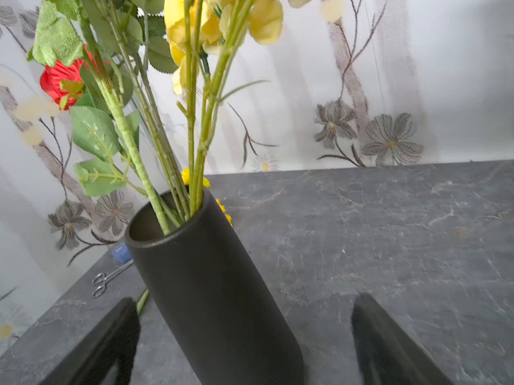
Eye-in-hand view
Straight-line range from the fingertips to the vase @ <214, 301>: 0.127 m.
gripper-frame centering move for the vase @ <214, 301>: Left by 0.020 m / down by 0.097 m.
